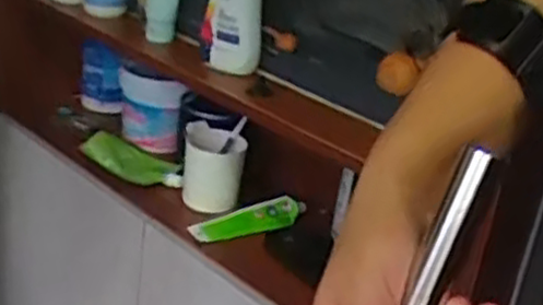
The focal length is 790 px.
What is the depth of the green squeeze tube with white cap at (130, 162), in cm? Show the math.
Edge pixels: (84, 141), (180, 186)
Real size ~ 15.8 cm
Apparent size = sqrt((180 - 84)**2 + (186 - 141)**2) = 106 px
Distance from the camera = focal length * real size / apparent size = 790 * 15.8 / 106 = 117.8 cm
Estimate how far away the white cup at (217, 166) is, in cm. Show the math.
Edge pixels: (204, 120), (199, 213)
Real size ~ 12.9 cm
Apparent size = sqrt((204 - 199)**2 + (213 - 120)**2) = 93 px
Distance from the camera = focal length * real size / apparent size = 790 * 12.9 / 93 = 109.6 cm
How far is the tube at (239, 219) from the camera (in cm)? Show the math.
Edge pixels: (194, 238), (304, 204)
Real size ~ 15.6 cm
Apparent size = sqrt((304 - 194)**2 + (238 - 204)**2) = 115 px
Distance from the camera = focal length * real size / apparent size = 790 * 15.6 / 115 = 107.2 cm
